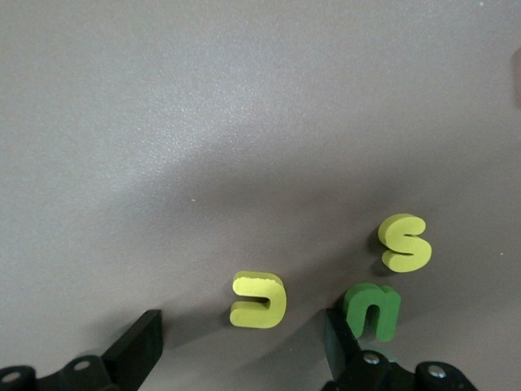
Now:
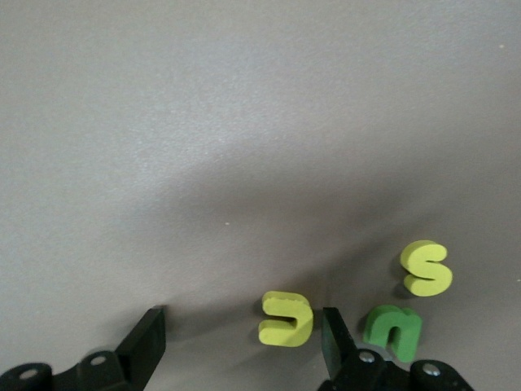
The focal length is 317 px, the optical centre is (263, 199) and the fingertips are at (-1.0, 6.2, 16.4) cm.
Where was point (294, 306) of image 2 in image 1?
[265, 286]
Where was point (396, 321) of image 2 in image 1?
[374, 299]
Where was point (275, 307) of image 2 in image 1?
[246, 287]
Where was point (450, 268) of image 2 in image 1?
[429, 242]
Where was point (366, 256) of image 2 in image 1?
[345, 234]
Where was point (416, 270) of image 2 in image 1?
[394, 245]
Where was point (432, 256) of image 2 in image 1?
[411, 229]
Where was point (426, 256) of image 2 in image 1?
[404, 229]
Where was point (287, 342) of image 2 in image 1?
[260, 323]
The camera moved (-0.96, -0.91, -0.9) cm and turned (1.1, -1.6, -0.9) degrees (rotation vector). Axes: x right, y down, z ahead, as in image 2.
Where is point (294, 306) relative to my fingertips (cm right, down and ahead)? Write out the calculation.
Match in image 1: (265, 286)
Lens distortion: small
Corrected for the turn = (265, 286) rotated by (-1.1, 1.6, 0.9) degrees = (272, 293)
Shift in x = 272 - 294 = -22 px
Pixels from centre = 272 - 263 = 9 px
Depth = (focal length * move right - pixels from centre * move ahead) / shift = (317 * (-0.96) - 9 * (-0.9)) / (-22) = (-304.32 - (-8.1)) / (-22) = -296.22 / (-22) = 13.5 cm
Right of the camera = (x - centre x) * depth / focal length = (294 - 263) * 13.5 / 317 = 1.3 cm
Down from the camera = (y - centre y) * depth / focal length = (306 - 199) * 13.5 / 317 = 4.6 cm
From the fingertips = (right, down, depth) - fingertips = (1.3, 4.6, 13.5) - (-1.0, 6.2, 16.4) = (2.3, -1.6, -2.9) cm
Is that point where the fingertips would close? no
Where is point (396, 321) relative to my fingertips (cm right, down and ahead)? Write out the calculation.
Match in image 1: (374, 299)
Lens distortion: small
Corrected for the turn = (374, 299) rotated by (-1.1, 1.6, 0.9) degrees = (383, 309)
Shift in x = 383 - 396 = -13 px
Pixels from centre = 383 - 263 = 120 px
Depth = (focal length * move right - pixels from centre * move ahead) / shift = (317 * (-0.96) - 120 * (-0.9)) / (-13) = (-304.32 - (-108)) / (-13) = -196.32 / (-13) = 15.1 cm
Right of the camera = (x - centre x) * depth / focal length = (396 - 263) * 15.1 / 317 = 6.3 cm
Down from the camera = (y - centre y) * depth / focal length = (321 - 199) * 15.1 / 317 = 5.8 cm
From the fingertips = (right, down, depth) - fingertips = (6.3, 5.8, 15.1) - (-1.0, 6.2, 16.4) = (7.3, -0.4, -1.3) cm
Is that point where the fingertips would close? no
